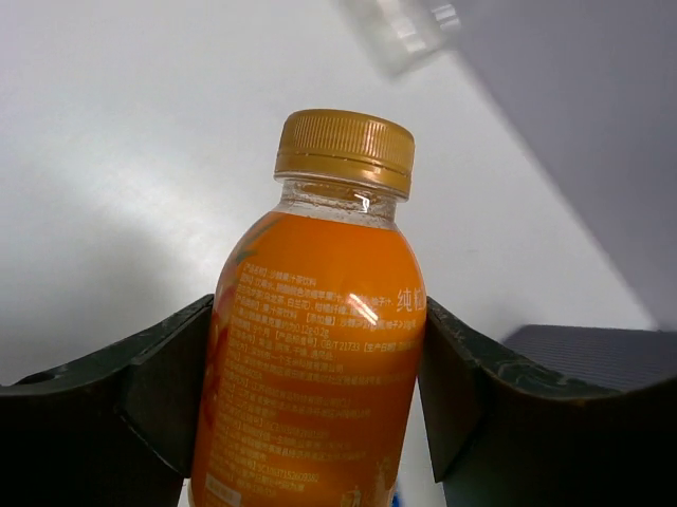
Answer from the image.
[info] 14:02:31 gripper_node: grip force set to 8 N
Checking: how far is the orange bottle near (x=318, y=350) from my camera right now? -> Judging by eye, the orange bottle near (x=318, y=350) is 10 centimetres from the camera.
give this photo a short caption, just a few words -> a bottle between two dark gripper fingers
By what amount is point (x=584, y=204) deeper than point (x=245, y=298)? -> The camera's distance to point (x=584, y=204) is greater than its distance to point (x=245, y=298) by 46 centimetres.
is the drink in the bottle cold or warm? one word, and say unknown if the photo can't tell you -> unknown
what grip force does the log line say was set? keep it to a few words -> 8 N
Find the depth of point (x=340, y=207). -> In camera coordinates, point (x=340, y=207) has a depth of 11 centimetres.
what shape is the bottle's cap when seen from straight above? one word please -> round
